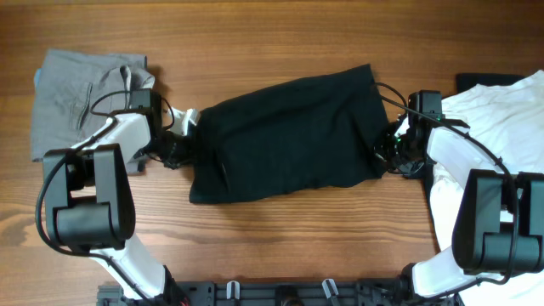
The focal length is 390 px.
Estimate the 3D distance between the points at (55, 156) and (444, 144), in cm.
55.9
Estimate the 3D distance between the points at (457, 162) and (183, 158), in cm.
53.3
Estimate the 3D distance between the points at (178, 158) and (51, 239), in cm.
36.8
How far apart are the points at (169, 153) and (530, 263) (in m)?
0.64
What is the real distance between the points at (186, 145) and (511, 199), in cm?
59.7
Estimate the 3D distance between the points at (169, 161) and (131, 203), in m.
0.34
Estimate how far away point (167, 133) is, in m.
0.80
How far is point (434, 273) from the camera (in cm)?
61.2
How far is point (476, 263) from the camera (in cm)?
46.2
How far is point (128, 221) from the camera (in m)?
0.51
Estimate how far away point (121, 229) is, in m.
0.48
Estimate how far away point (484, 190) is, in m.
0.46
